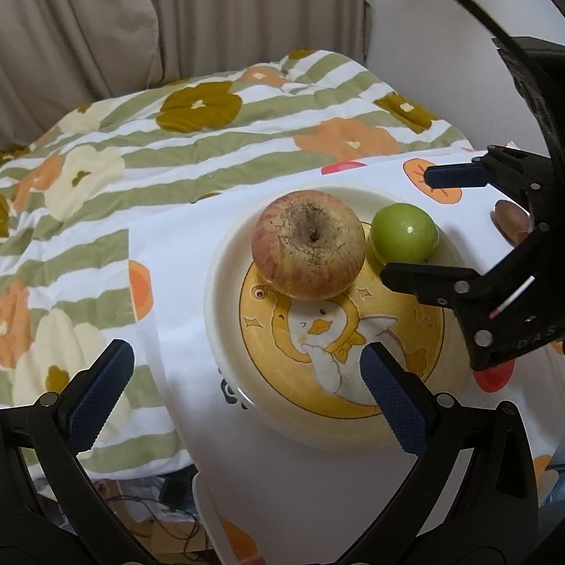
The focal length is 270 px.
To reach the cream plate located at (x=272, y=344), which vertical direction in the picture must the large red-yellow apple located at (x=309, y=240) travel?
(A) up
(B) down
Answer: B
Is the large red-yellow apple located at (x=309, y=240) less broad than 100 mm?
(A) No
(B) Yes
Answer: B
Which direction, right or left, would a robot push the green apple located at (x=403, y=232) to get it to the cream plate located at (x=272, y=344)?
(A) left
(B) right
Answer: A
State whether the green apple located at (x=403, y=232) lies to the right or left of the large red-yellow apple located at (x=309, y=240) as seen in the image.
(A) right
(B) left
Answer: A
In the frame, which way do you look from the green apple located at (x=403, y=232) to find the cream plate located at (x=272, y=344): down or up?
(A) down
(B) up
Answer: A
